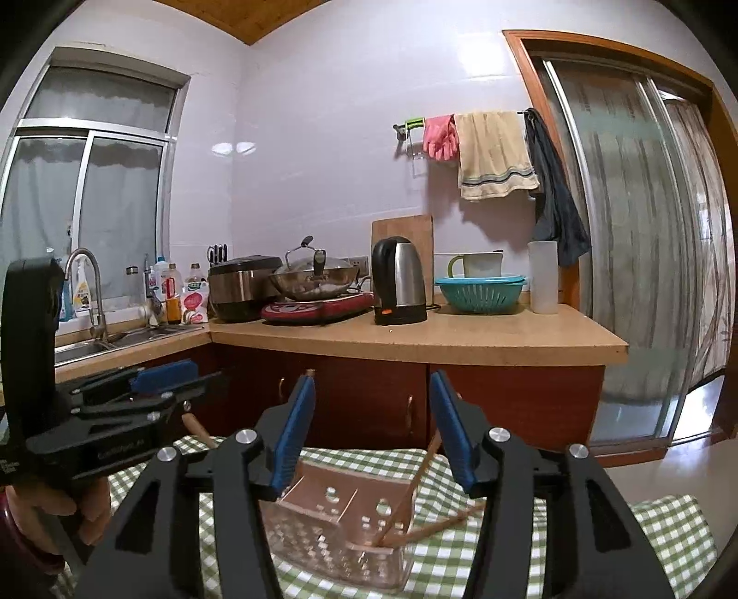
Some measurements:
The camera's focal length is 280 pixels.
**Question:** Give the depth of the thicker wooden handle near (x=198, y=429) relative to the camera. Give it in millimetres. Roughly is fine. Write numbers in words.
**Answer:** two hundred fifteen millimetres

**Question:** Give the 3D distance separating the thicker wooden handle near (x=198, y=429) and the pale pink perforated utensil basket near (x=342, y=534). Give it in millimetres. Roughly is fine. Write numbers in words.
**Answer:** one hundred sixty-two millimetres

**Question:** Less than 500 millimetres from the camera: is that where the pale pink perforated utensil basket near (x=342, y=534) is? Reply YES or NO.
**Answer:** YES

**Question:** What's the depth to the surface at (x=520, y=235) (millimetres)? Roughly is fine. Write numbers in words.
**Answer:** nine hundred twenty-one millimetres

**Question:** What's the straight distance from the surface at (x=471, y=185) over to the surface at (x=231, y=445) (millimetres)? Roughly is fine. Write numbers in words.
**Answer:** one thousand fifty-five millimetres

